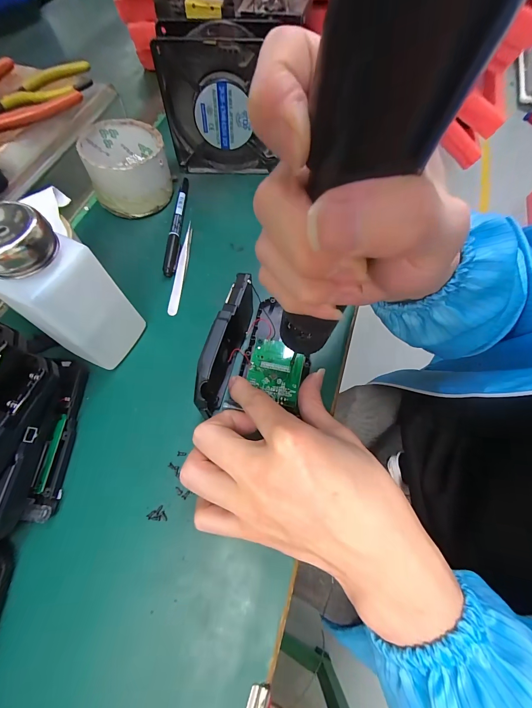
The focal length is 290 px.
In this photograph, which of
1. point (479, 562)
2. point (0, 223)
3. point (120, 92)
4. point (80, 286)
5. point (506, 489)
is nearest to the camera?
point (0, 223)

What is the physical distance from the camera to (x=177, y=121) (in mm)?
307

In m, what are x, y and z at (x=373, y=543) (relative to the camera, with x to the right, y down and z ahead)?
(0.055, 0.097, 0.153)

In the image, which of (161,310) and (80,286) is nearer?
(80,286)

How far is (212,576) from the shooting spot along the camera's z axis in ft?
0.643

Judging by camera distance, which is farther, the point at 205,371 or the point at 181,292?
the point at 181,292

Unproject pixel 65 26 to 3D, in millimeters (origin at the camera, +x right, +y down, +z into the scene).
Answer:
(-394, -644, 563)

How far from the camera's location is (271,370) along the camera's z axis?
24.7 centimetres

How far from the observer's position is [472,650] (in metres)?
0.144

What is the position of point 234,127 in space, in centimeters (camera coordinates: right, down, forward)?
(-3.3, -23.8, 30.6)

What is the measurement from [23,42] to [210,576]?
887 millimetres

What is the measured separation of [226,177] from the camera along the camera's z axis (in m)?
0.351

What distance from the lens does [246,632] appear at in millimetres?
187

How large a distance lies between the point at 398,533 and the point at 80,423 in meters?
0.235

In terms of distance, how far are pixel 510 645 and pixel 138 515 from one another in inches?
8.56

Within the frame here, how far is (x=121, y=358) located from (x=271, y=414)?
0.148 metres

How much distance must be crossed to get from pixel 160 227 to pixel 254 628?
34.8 centimetres

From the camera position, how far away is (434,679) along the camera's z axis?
5.76 inches

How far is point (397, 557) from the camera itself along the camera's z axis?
153mm

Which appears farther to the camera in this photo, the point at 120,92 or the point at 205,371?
the point at 120,92

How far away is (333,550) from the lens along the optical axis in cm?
15.6

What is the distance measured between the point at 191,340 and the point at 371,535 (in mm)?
199

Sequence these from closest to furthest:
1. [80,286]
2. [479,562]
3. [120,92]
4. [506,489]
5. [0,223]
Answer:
[0,223]
[80,286]
[479,562]
[506,489]
[120,92]
